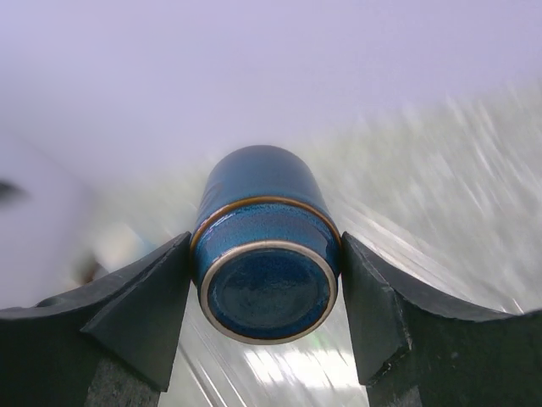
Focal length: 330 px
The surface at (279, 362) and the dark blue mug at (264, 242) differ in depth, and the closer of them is the dark blue mug at (264, 242).
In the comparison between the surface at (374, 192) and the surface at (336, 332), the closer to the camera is the surface at (336, 332).
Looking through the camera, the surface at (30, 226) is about 80 centimeters away.
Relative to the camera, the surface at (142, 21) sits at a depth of 54 centimeters.
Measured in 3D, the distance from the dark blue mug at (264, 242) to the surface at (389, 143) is 61 centimeters.
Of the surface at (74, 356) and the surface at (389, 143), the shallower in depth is the surface at (74, 356).
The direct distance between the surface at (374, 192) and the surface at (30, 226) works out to 81 centimeters.
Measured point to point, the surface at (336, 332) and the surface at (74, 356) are 49 centimeters apart.
